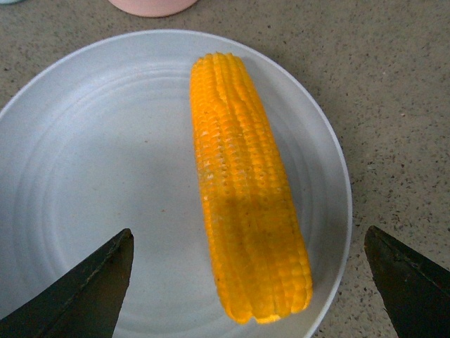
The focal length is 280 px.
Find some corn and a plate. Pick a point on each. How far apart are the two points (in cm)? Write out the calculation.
Corn: at (261, 271), depth ≈ 12.7 cm
Plate: at (97, 162), depth ≈ 18.7 cm
Offset across the image ≈ 11.5 cm
Depth offset = 18.7 - 12.7 = 6.0 cm
Total distance = √(offset across the image² + depth offset²) = √(11.5² + 6.0²) = 13.0 cm
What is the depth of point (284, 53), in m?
0.22
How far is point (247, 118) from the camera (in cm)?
15.3
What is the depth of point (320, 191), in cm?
16.9
